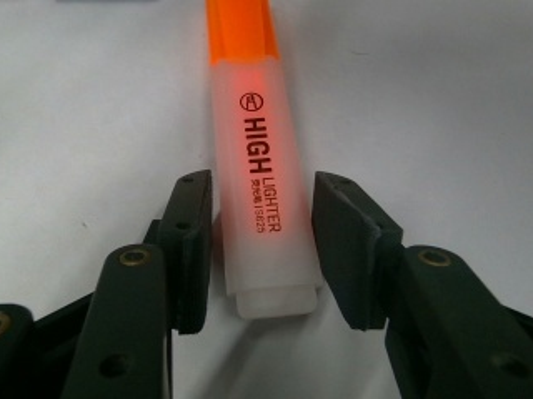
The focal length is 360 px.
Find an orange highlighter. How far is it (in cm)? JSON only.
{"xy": [273, 275], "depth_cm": 8.9}
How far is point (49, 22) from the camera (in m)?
0.142
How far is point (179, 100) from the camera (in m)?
0.129
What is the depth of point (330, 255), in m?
0.087
